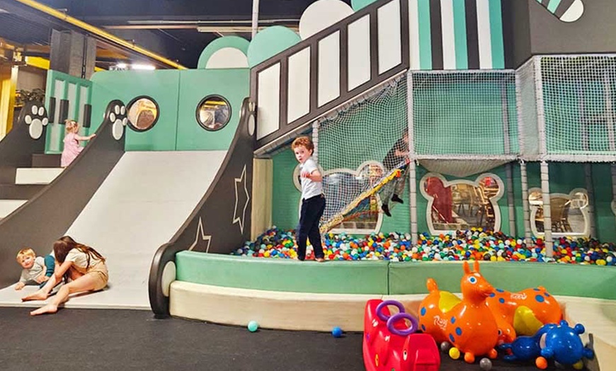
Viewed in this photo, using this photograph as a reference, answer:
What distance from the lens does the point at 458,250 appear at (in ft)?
16.1

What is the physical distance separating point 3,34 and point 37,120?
15.2 feet

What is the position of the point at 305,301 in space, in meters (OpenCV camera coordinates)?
(-0.02, 0.86, 2.88)

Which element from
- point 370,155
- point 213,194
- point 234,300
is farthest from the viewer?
point 370,155

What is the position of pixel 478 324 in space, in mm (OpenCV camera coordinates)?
(1033, 840, 2338)

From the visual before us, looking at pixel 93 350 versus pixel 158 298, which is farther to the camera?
pixel 158 298

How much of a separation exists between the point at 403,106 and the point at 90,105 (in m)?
4.99

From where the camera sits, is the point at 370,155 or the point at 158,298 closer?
the point at 158,298

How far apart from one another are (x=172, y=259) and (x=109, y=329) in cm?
68

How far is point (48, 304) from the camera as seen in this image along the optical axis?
3.22m

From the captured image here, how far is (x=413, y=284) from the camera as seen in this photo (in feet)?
9.82

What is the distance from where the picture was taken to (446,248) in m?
5.03

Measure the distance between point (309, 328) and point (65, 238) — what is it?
253 centimetres

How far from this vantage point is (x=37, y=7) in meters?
6.86

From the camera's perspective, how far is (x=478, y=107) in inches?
225

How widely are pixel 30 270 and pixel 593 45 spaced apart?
21.7 ft

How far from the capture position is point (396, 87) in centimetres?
555

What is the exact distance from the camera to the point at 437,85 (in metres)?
5.75

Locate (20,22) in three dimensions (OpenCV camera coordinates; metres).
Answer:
(-5.83, -3.32, 7.86)

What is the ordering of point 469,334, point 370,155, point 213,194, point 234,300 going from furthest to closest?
point 370,155 > point 213,194 > point 234,300 > point 469,334

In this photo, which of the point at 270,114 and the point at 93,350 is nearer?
the point at 93,350

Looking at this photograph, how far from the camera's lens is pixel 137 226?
4.55m

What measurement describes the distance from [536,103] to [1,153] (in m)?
6.78
